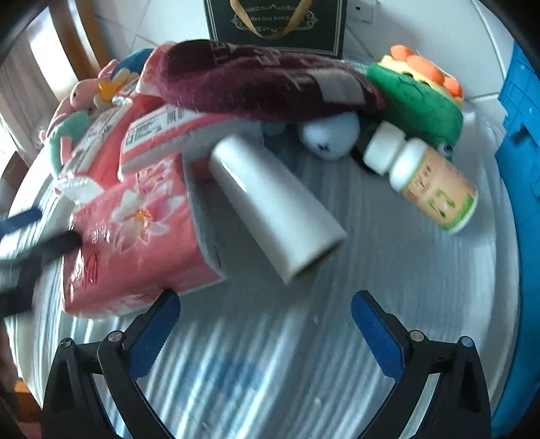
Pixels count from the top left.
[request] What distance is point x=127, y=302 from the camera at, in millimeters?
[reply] It's roughly 102 mm from the lens.
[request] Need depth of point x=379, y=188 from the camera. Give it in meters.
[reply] Its depth is about 0.159 m.
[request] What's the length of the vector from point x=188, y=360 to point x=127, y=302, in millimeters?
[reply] It's about 55 mm.
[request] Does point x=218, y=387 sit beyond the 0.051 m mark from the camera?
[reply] yep
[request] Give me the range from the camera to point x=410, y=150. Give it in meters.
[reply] Roughly 0.121 m.
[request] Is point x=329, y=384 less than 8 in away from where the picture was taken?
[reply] yep
